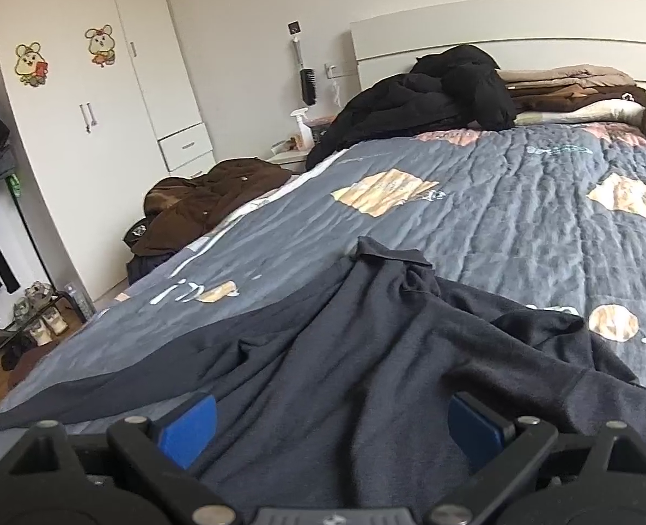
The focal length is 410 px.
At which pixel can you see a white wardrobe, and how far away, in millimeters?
(93,117), 1733 millimeters

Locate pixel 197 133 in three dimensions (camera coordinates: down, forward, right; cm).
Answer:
(-80.3, 233.9, -76.9)

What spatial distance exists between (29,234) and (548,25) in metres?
2.57

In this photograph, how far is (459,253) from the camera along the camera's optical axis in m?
0.54

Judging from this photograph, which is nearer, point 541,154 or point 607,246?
point 607,246

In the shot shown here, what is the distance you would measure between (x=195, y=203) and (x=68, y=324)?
1192 millimetres

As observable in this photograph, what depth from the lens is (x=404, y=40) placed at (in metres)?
1.53

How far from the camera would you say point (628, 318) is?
1.109 ft

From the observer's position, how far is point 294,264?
23.87 inches

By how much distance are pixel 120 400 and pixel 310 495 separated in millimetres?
270

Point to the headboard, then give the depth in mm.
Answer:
[556,45], 1223 mm

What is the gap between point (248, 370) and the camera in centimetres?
40.1

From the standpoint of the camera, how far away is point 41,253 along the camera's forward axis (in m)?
1.80

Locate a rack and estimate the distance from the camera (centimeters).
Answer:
(26, 226), 171.8 centimeters

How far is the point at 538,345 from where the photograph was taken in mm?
323

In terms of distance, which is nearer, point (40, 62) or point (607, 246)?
point (607, 246)

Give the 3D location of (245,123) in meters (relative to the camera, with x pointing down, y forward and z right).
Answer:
(-0.814, 2.252, -0.451)

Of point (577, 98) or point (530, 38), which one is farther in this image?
point (530, 38)

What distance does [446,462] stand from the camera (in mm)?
265

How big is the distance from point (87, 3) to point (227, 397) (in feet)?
7.46
